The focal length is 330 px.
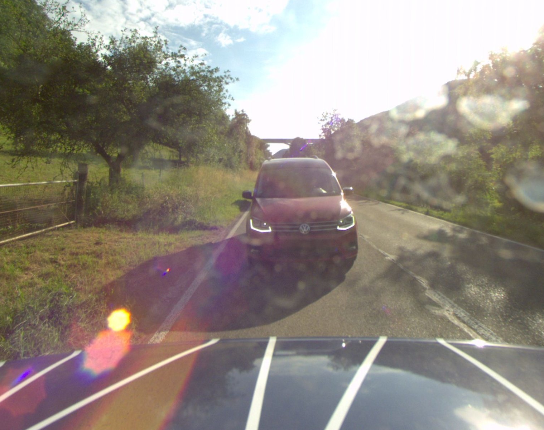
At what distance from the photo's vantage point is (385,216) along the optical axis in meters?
11.2

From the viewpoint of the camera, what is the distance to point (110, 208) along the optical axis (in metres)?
9.91

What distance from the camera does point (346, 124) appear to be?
6079cm

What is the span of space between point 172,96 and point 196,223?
5.57 m

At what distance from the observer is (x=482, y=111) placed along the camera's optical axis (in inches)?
699

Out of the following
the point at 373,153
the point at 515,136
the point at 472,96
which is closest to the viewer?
the point at 515,136

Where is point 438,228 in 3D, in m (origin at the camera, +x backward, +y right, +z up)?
(-8.95, 4.51, -0.33)

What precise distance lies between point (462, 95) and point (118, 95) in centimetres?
1735

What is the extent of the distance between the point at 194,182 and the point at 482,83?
16634 mm

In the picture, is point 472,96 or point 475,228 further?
point 472,96

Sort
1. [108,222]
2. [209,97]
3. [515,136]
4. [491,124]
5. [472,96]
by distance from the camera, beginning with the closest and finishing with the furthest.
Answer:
[108,222], [209,97], [515,136], [491,124], [472,96]

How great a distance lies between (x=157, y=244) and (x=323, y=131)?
53000mm

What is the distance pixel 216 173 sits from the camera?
26456 millimetres

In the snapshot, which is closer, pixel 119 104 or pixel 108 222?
pixel 108 222

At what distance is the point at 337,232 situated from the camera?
5025 millimetres

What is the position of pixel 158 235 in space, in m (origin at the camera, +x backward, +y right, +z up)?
(-9.21, -3.16, -0.53)

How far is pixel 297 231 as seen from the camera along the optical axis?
468 centimetres

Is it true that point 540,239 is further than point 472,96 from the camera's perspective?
No

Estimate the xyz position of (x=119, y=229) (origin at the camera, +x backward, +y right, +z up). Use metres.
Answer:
(-9.31, -4.29, -0.38)

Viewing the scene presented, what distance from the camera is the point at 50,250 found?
22.2 feet

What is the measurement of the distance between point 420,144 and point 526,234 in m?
17.7

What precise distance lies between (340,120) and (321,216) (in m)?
56.8

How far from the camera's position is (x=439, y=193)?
16.4m
